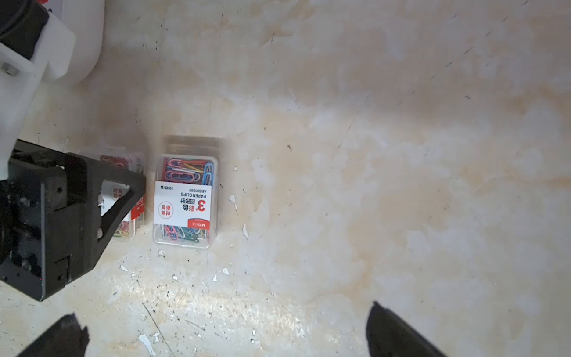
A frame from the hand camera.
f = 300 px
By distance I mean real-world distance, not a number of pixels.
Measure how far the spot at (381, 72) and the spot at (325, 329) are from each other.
Around 7.8 inches
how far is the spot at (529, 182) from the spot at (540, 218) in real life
Around 1.0 inches
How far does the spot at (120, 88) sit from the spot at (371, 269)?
Around 10.2 inches
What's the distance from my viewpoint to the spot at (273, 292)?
Around 10.1 inches
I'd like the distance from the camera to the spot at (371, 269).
Around 10.1 inches
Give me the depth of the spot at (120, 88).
Around 9.6 inches
